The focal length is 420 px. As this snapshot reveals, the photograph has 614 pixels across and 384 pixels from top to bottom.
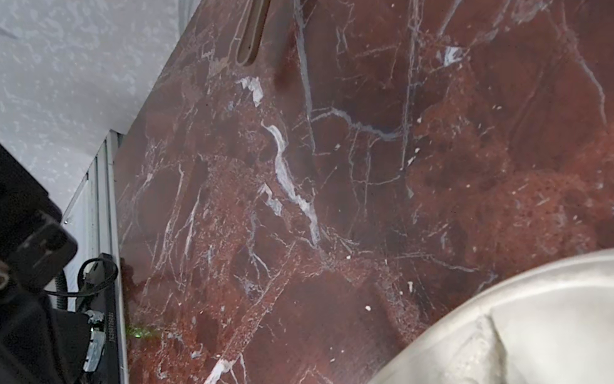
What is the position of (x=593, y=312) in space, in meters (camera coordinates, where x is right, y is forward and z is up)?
(0.064, 0.085, -0.025)

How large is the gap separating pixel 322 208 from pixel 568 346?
17.3 centimetres

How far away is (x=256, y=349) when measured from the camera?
253 mm

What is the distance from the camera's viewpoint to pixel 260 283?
0.273 m

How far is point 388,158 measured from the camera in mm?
224

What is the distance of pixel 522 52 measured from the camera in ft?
0.604

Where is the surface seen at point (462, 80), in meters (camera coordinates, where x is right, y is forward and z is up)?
(0.075, 0.205, 0.049)

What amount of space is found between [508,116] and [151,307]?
0.325m

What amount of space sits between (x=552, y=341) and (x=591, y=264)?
0.80 inches

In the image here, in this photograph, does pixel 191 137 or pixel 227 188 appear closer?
pixel 227 188

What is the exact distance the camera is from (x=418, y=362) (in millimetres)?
121

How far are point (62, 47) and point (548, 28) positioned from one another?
0.574 m

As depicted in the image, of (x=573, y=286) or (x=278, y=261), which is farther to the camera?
(x=278, y=261)

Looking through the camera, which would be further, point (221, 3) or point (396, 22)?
point (221, 3)

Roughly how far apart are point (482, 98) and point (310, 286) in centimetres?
12.7

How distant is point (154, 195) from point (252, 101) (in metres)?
0.162

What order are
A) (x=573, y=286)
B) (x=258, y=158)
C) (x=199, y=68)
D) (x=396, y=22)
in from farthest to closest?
(x=199, y=68)
(x=258, y=158)
(x=396, y=22)
(x=573, y=286)

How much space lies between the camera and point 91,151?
2.192 feet

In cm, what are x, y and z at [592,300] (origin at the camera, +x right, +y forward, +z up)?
(6.5, 8.6, -2.3)

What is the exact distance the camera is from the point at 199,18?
20.66 inches

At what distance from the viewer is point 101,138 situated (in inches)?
26.01

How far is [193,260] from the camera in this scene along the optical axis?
0.351m

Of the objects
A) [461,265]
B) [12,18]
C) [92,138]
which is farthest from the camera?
[92,138]
